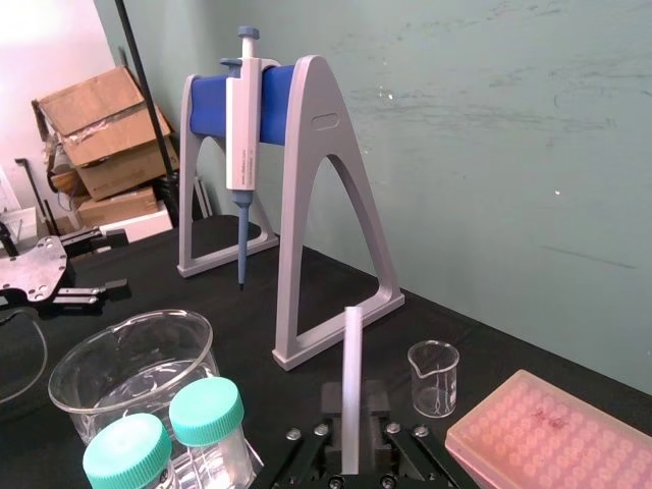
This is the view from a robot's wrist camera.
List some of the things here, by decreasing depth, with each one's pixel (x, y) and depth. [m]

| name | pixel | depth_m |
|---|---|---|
| cardboard box | [64, 224] | 2.253 |
| cardboard box | [123, 171] | 1.644 |
| cardboard box | [142, 202] | 1.632 |
| cardboard box | [104, 115] | 1.556 |
| white blue pipette | [242, 88] | 0.361 |
| small glass beaker | [434, 363] | 0.333 |
| pipette stand | [304, 110] | 0.324 |
| small glass beaker | [137, 365] | 0.280 |
| pink pipette tip box | [529, 433] | 0.236 |

